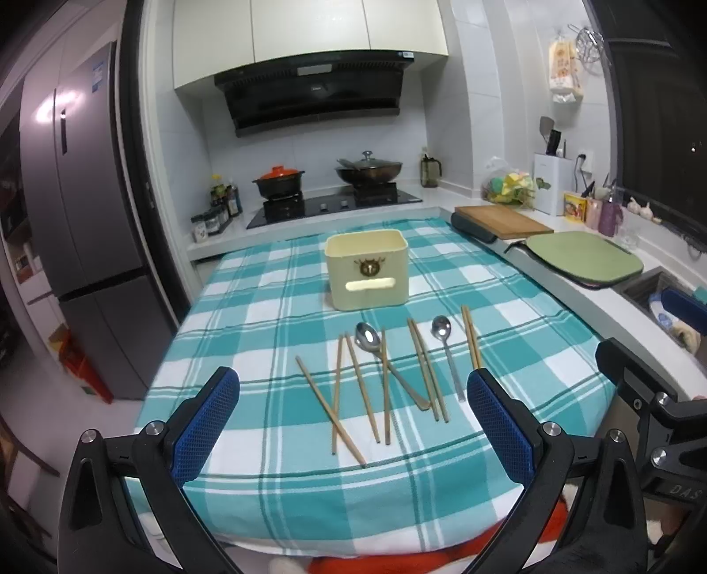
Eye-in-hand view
Prompt: How much deeper does the counter seen at 248,309 sit in the image than the cream utensil box seen at 366,270? In cm, please.
Response: 9

Prompt: From this vantage point, how far off is the teal checked cloth seen at 508,305? In cm, please.
Response: 50

Prompt: Give me the depth of the spot at pixel 298,253. In cm, please.
Response: 86

Prompt: Is it the spot at pixel 548,184 or the spot at pixel 483,496 that's farther from the camera?
Response: spot at pixel 548,184

Prompt: Checking: how far is the spot at pixel 223,165 from my camera right now? In cm, please.
Response: 127

Prompt: Ranking the spot at pixel 324,379 and the spot at pixel 551,192 by distance from the camera, which comes out farther?
Response: spot at pixel 551,192

Prompt: If I'm looking through this camera, how far away is the spot at pixel 529,256? In cm, please.
Response: 54

